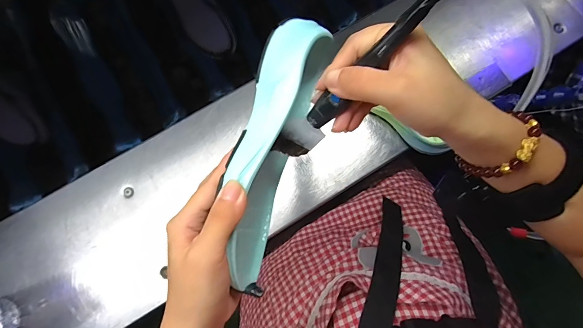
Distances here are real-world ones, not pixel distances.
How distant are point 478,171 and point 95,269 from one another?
0.528 metres

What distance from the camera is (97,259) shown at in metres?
0.507

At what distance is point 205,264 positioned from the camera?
0.678 feet

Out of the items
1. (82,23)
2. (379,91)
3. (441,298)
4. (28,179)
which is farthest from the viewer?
(82,23)

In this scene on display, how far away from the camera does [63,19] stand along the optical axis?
62.4cm

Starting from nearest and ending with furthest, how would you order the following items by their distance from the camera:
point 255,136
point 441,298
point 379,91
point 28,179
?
point 379,91, point 255,136, point 441,298, point 28,179

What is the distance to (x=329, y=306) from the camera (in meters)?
0.359

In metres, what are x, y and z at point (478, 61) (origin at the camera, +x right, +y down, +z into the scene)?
(0.322, -0.178, 0.546)

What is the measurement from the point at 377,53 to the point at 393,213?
0.327 metres

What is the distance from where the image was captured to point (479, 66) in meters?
0.541

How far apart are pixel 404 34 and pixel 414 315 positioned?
0.294m

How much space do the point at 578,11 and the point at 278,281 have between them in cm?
73.6

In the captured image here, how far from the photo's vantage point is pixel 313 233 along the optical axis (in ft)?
1.763

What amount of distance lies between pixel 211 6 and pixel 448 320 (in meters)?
0.608

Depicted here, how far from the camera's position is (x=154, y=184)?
0.522 m

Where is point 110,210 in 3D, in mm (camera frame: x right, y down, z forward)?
(-282, 72, 521)

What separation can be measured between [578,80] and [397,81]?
2.672 ft

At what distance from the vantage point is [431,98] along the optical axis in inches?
7.60

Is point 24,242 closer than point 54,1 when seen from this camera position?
Yes

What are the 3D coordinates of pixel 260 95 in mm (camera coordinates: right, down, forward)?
(-24, -55, 257)

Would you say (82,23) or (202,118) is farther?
(82,23)

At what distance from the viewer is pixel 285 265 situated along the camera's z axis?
0.501 metres

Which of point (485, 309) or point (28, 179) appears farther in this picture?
point (28, 179)
